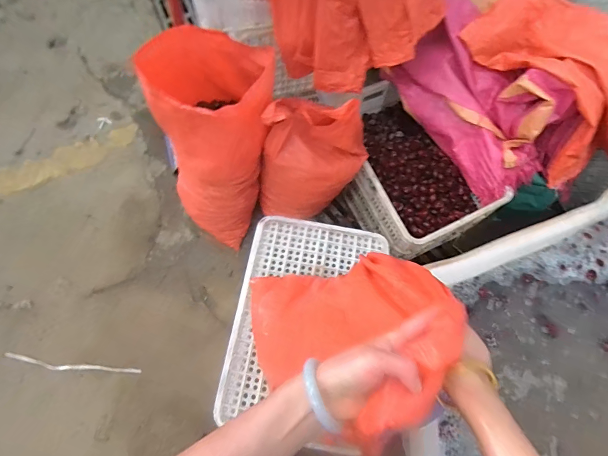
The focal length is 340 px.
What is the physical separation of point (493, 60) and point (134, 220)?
1504mm

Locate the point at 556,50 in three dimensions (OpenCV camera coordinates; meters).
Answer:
(0.744, -0.524, 1.002)

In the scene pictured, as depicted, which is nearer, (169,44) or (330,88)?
(169,44)

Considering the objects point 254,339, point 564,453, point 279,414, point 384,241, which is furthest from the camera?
point 384,241

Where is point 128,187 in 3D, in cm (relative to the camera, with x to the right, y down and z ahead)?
(-83.0, -19.3, 161.0)

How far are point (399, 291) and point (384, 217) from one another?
787 millimetres

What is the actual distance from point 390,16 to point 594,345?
96.6cm

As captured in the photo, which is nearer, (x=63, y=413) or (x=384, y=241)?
(x=384, y=241)

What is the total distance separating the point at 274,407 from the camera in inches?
13.00

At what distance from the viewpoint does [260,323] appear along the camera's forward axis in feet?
3.080

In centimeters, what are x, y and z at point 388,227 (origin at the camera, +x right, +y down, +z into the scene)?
(30.7, -0.1, 123.4)

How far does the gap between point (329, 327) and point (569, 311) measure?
2.084ft

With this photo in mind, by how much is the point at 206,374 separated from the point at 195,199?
65.7cm

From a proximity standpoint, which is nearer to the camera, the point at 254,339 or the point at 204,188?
the point at 254,339

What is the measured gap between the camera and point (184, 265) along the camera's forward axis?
4.681 ft

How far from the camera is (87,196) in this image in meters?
1.576

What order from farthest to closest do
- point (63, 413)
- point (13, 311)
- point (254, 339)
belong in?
1. point (13, 311)
2. point (63, 413)
3. point (254, 339)

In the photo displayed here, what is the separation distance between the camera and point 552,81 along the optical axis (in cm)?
100.6

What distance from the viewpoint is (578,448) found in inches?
27.56

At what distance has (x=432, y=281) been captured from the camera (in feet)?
1.493

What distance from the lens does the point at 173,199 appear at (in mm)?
1525

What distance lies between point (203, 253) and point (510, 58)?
4.287 feet

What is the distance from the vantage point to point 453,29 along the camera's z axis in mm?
1055
